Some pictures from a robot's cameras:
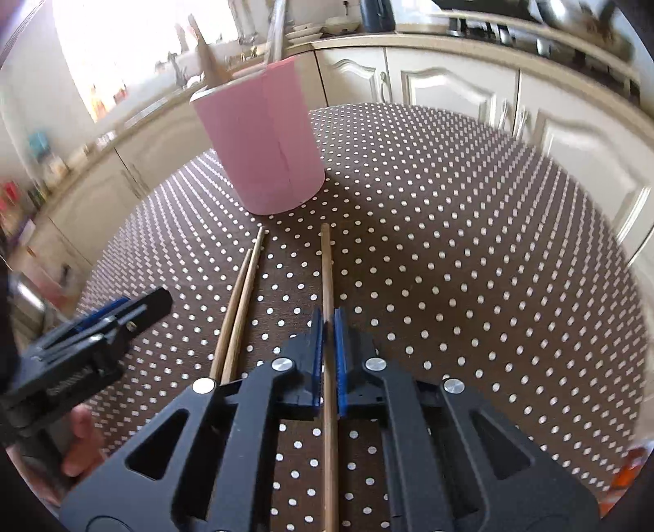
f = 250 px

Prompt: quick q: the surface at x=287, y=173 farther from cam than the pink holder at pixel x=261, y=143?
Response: yes

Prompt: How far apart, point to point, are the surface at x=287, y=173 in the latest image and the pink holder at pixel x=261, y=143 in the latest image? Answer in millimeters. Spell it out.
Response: thirty-two millimetres

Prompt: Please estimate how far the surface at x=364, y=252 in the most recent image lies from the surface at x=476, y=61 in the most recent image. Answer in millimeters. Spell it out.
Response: five hundred sixty-two millimetres

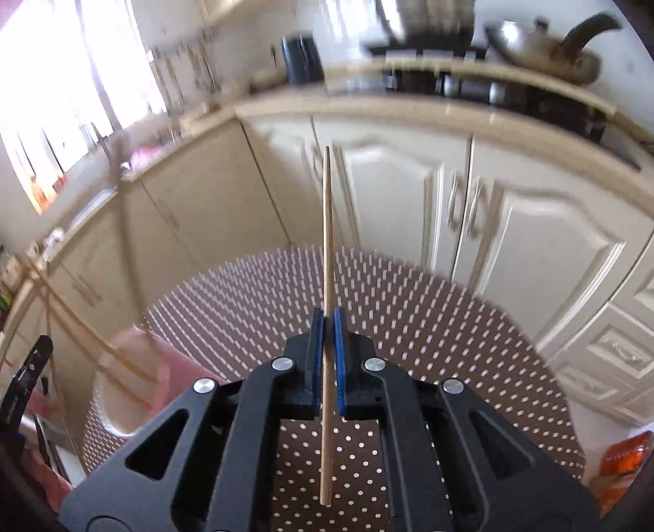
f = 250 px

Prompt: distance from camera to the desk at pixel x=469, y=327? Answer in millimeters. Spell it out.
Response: one hundred ninety-eight millimetres

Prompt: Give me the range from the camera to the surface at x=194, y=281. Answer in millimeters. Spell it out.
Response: three hundred twenty-seven millimetres

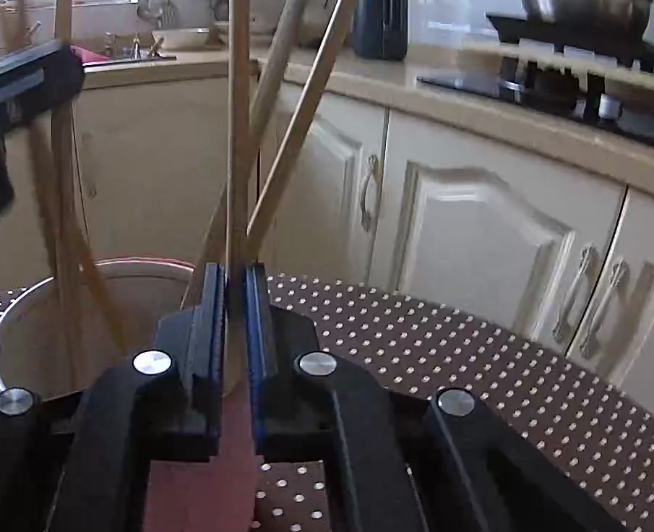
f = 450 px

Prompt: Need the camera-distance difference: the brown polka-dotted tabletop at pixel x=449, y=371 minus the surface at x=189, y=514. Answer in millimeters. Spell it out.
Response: one hundred fifty-two millimetres

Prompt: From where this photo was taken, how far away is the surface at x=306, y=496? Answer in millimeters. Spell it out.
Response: one hundred ninety-two millimetres

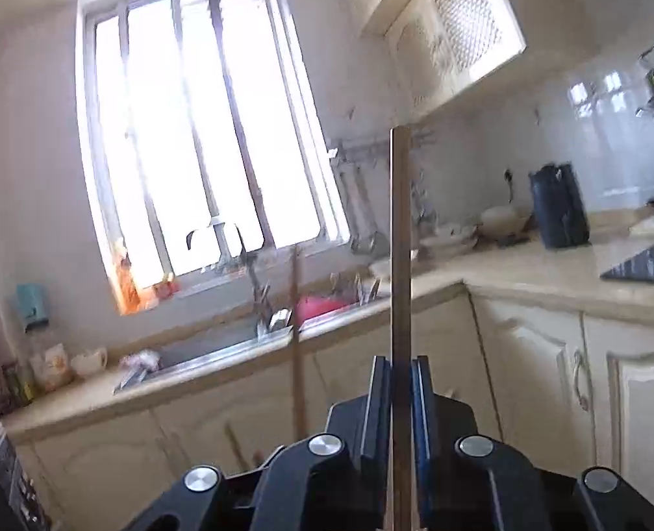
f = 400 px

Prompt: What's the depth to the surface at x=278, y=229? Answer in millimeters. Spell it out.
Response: one thousand six hundred two millimetres

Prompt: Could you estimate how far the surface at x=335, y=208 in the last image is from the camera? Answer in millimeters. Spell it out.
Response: one thousand five hundred sixty-eight millimetres

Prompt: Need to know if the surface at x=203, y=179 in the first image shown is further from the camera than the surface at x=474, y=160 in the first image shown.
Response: yes

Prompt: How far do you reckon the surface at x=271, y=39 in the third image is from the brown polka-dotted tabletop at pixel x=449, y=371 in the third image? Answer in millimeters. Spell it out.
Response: one thousand three hundred thirteen millimetres

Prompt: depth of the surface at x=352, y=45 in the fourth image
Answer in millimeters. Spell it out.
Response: one thousand five hundred eighteen millimetres

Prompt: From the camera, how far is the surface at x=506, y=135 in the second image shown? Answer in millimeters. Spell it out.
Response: two hundred ninety-seven millimetres

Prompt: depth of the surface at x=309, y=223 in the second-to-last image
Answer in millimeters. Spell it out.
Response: nine hundred seventy-eight millimetres

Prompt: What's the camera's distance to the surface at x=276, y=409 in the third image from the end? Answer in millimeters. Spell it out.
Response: sixty-three millimetres

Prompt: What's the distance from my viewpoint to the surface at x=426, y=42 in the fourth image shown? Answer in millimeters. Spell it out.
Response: one thousand two hundred fifty-four millimetres

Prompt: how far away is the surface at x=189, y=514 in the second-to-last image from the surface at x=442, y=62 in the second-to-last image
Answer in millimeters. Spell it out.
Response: one thousand two hundred forty-four millimetres

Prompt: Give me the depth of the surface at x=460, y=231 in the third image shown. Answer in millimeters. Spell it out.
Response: six hundred sixty millimetres

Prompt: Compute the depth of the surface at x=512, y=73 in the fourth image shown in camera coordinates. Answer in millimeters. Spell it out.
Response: one thousand twenty-nine millimetres

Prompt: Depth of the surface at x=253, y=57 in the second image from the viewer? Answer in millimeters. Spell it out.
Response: one thousand one hundred sixty-one millimetres

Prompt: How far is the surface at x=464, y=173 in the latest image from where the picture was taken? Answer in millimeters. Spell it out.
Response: one thousand five hundred eighty-nine millimetres

